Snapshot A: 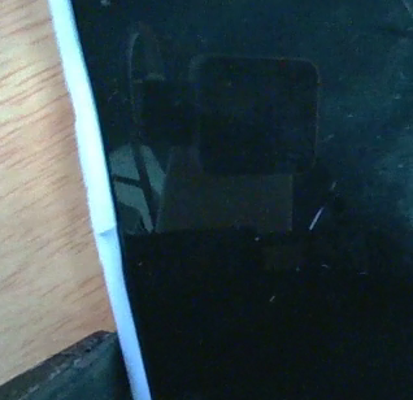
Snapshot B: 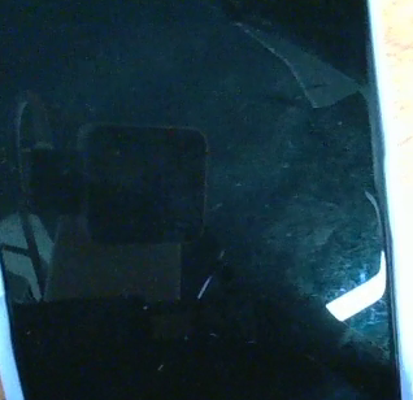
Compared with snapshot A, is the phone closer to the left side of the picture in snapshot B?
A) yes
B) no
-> A
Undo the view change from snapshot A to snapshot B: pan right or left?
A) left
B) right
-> A
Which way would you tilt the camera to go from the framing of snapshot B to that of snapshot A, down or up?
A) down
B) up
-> A
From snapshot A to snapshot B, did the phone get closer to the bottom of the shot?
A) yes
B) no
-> A
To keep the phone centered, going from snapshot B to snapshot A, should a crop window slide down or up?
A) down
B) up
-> B
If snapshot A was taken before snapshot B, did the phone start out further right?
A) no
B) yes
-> B
